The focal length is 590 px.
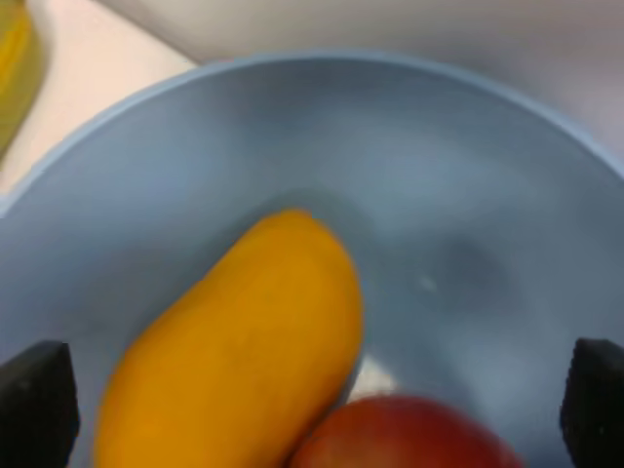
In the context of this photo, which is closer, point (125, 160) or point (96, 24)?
point (125, 160)

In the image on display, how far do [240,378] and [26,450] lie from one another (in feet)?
0.237

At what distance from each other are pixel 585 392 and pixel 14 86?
0.843 ft

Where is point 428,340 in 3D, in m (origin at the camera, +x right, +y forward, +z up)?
(0.042, 0.220, -0.039)

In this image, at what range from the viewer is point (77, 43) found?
11.86 inches

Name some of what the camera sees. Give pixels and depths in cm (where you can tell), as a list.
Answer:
- red fruit (409, 440)
- bowl wall (467, 195)
- mango (240, 360): 16.7 cm

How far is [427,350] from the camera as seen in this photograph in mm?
220

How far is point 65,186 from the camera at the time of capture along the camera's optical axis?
177mm

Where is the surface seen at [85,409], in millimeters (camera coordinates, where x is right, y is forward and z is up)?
(-75, 197, -57)

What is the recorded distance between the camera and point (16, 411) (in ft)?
0.313

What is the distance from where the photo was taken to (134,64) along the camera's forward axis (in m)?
0.294

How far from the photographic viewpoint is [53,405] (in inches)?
4.25

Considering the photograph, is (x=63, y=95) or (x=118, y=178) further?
(x=63, y=95)

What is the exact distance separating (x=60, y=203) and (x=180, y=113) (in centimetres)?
4.5

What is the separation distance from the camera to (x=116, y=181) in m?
0.187

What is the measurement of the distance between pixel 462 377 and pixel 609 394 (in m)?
0.109

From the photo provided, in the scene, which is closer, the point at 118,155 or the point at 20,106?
the point at 118,155

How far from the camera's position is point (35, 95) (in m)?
0.286
